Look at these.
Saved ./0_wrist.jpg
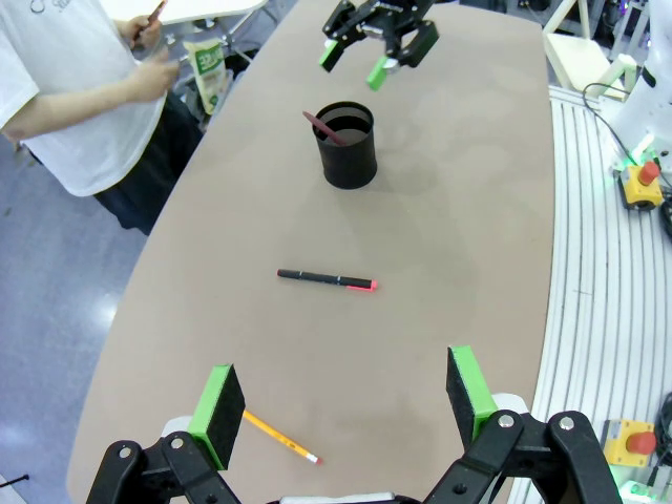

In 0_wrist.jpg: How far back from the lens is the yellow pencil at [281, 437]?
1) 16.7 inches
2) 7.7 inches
1

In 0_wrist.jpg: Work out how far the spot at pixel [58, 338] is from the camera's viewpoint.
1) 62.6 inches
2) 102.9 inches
1

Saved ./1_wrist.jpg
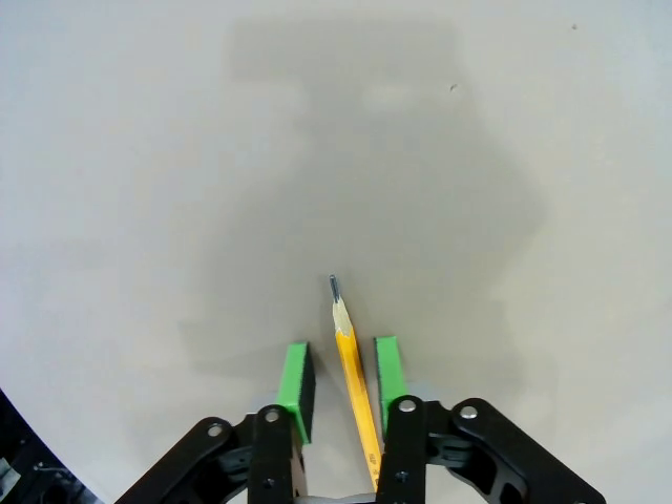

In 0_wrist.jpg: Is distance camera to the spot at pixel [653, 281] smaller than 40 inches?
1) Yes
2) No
1

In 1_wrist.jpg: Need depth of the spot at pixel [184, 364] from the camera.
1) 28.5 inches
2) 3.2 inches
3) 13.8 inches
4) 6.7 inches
4

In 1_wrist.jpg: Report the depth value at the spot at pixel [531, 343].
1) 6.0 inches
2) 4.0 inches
1

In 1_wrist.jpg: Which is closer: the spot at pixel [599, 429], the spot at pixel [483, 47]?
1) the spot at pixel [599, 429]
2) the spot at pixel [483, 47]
2

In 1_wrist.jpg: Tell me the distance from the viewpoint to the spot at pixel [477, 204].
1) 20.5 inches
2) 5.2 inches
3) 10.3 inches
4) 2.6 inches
2

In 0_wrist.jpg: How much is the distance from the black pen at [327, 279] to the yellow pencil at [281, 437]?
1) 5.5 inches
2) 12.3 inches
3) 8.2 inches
3

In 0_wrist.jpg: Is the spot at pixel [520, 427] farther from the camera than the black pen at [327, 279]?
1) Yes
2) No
2

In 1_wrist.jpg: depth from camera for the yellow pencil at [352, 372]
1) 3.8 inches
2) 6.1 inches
2

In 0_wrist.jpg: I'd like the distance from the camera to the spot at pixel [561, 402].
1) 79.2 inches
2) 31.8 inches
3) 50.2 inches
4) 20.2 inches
4

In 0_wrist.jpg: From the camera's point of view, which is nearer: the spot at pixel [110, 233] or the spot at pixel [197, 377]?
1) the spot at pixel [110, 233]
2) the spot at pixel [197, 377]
2

